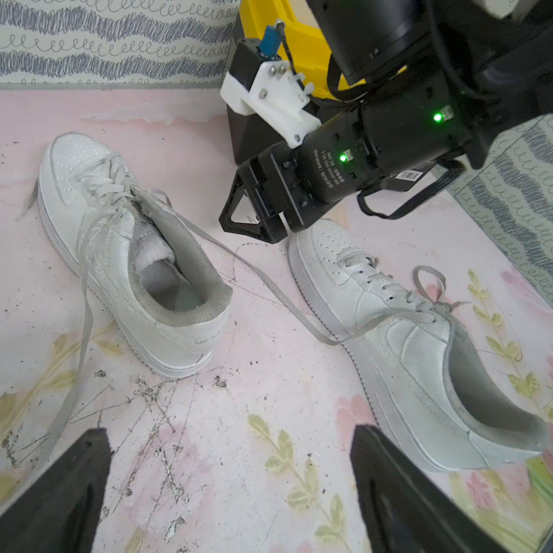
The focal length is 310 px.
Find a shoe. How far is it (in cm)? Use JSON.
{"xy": [440, 408], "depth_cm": 26.3}
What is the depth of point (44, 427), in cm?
24.8
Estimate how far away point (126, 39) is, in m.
0.47
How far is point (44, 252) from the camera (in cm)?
31.9
